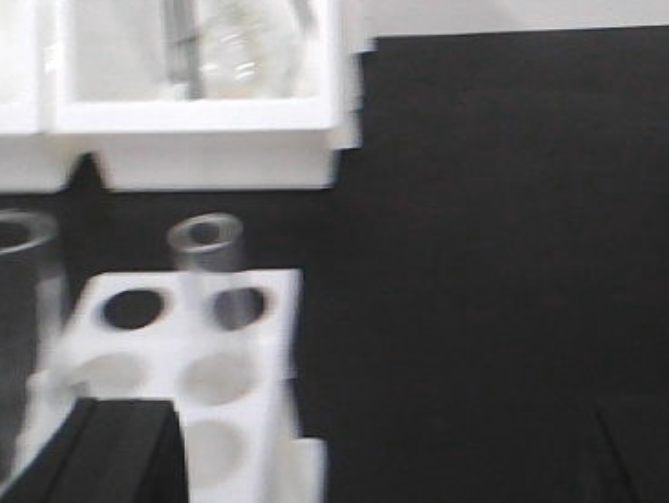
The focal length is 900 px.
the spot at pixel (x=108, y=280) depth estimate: 0.315 m
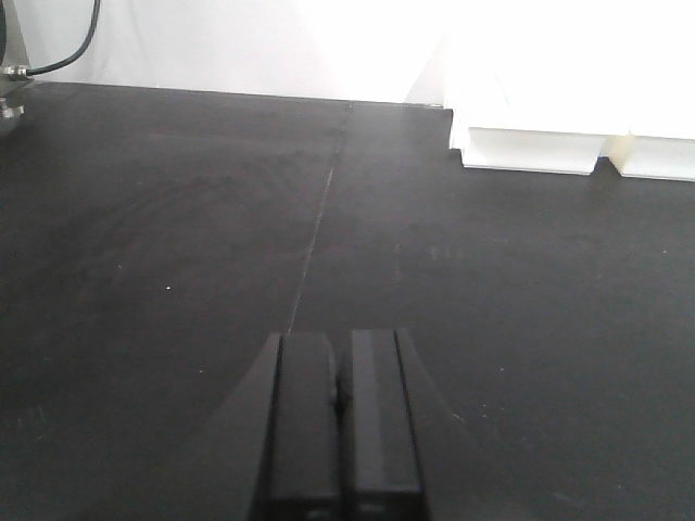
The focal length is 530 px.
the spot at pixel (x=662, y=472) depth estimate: 0.271 m
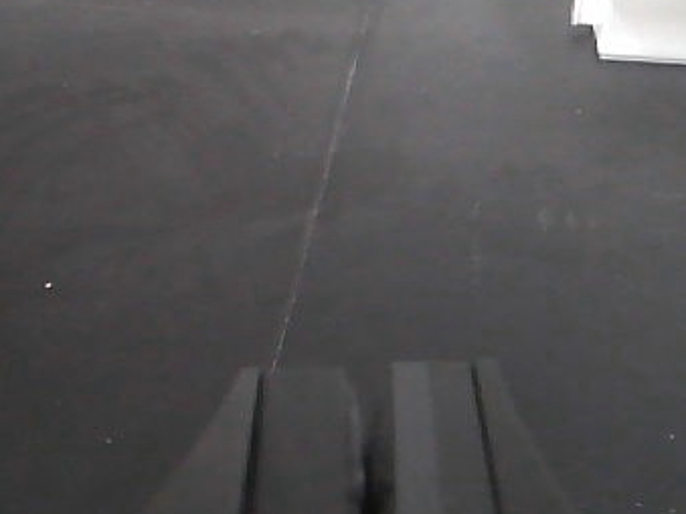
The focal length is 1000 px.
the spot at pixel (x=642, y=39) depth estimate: 0.542 m
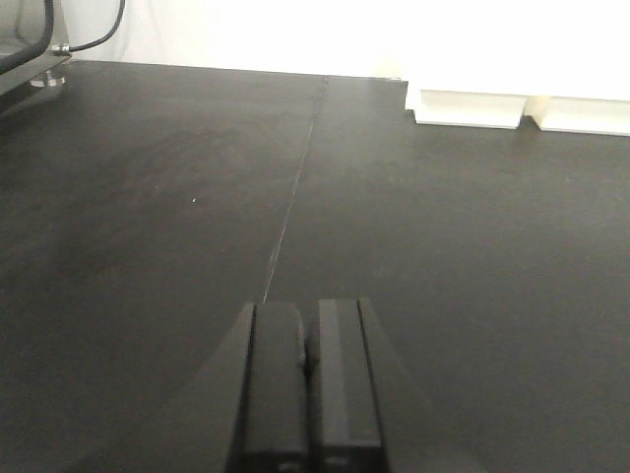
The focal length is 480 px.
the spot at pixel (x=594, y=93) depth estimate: 0.587 m
